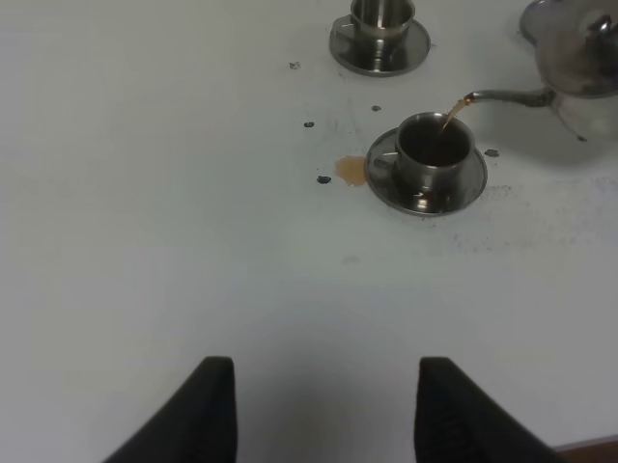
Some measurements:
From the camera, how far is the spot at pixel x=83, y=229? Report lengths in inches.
16.5 inches

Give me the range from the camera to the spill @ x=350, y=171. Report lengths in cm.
46.1 centimetres

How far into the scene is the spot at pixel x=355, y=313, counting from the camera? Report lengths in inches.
15.3 inches

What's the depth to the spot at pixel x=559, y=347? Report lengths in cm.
37.8 centimetres

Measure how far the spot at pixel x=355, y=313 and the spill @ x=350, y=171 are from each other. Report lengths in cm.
12.6 centimetres

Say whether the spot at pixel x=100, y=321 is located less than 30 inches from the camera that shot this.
yes

